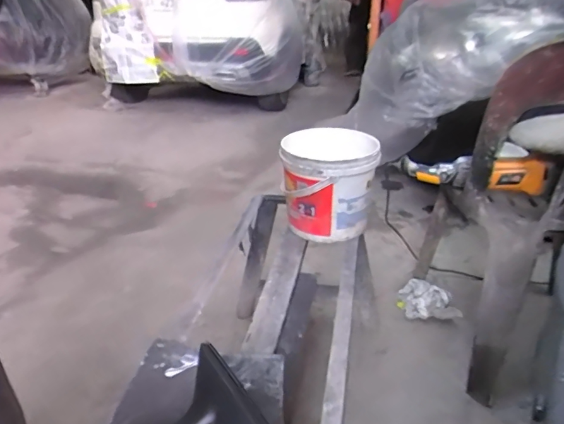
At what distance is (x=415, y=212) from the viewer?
1.814m

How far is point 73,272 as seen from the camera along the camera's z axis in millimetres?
1558

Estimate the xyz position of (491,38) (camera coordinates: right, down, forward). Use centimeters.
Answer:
(75.4, -62.1, 159.2)

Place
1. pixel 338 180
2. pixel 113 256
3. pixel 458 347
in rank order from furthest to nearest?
pixel 113 256, pixel 458 347, pixel 338 180

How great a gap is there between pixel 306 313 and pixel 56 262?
1.060 m

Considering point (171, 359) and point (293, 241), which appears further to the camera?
point (293, 241)

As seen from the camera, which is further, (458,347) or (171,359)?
(458,347)

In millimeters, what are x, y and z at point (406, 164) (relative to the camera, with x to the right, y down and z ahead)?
(301, -115, 1071)

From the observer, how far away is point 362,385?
39.89 inches

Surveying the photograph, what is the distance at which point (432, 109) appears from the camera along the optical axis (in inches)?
58.04

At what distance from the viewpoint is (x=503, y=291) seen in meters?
0.968

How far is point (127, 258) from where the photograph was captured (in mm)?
1667

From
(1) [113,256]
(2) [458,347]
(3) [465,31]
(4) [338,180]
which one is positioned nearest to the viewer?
(4) [338,180]

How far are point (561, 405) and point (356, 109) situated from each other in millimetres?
1621

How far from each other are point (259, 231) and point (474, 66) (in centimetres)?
89.9

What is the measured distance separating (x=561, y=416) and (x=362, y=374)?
0.696 meters

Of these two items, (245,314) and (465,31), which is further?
(465,31)

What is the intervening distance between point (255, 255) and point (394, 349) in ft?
1.384

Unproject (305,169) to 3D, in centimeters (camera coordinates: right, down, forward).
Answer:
(4.3, -7.9, 81.9)

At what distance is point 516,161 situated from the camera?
950mm

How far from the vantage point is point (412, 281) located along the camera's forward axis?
49.02 inches

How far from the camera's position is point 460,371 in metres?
1.004

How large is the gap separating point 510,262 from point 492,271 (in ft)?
0.188
